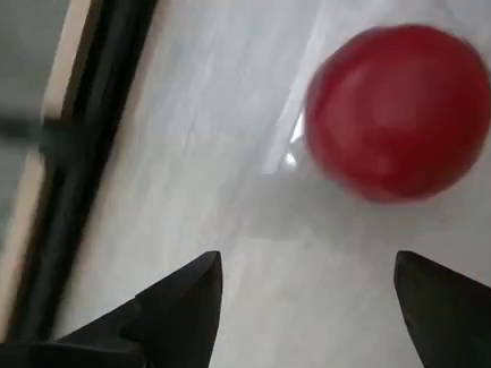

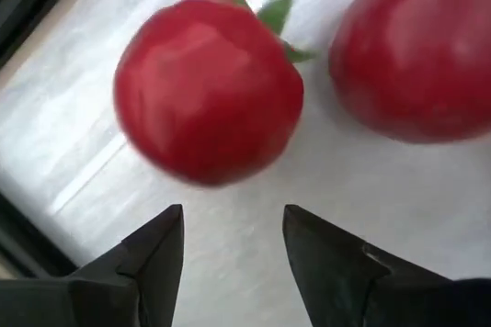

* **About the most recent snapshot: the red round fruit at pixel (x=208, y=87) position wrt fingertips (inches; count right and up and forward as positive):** +0, +2, +1
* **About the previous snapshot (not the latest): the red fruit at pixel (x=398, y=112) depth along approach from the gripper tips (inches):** 1
